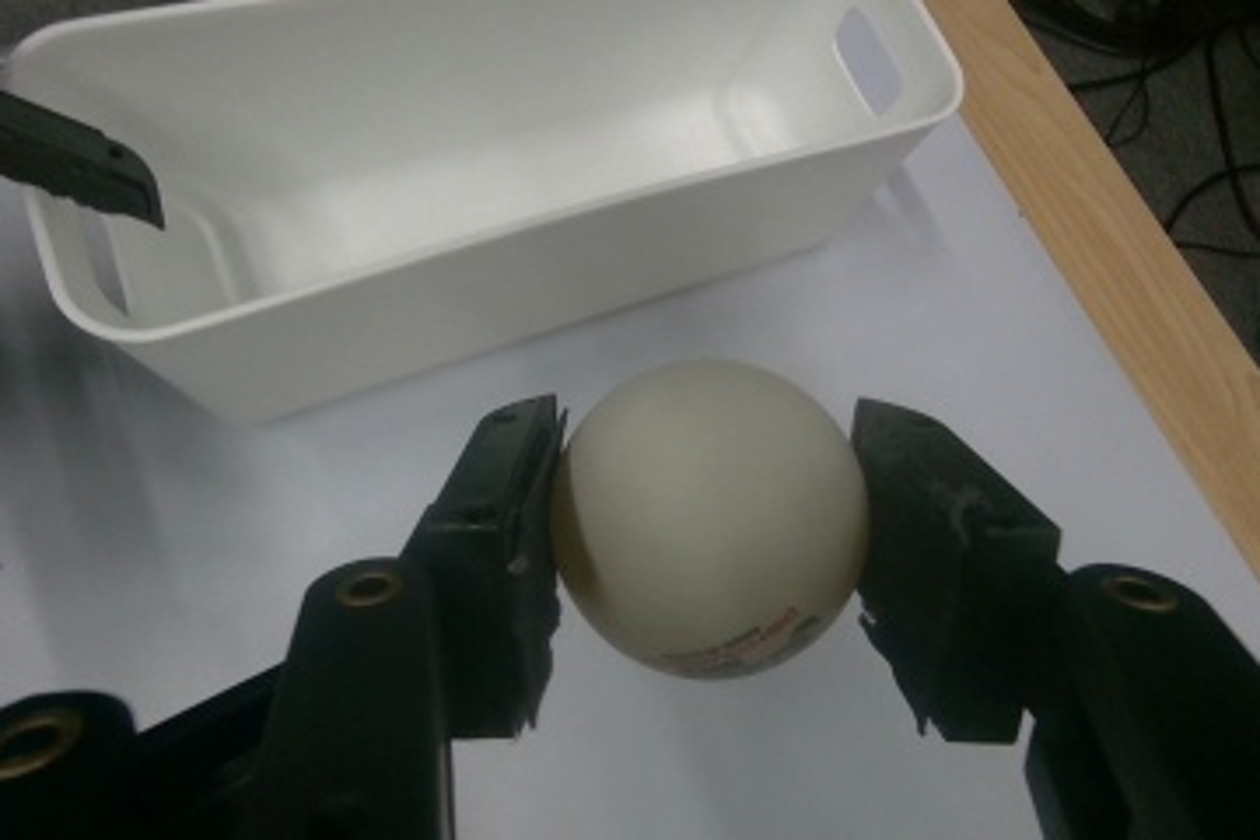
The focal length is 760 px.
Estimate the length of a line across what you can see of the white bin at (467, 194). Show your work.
True size ≈ 26.5 cm
Edge pixels: (38, 238), (956, 107)
Apparent size = √((956 - 38)² + (238 - 107)²) = 927 px
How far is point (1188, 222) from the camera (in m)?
1.229
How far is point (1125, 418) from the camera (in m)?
0.340
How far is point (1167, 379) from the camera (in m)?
0.373
